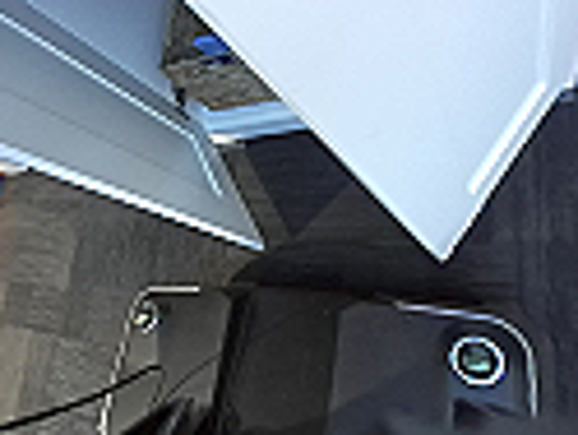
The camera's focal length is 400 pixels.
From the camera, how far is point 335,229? Approx. 92.2 centimetres.
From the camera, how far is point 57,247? Approx. 134.2 centimetres.
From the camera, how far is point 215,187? Approx. 86.8 centimetres.
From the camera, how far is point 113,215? Approx. 125.4 centimetres.
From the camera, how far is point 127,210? Approx. 123.2 centimetres.
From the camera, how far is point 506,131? Approx. 62.9 centimetres.
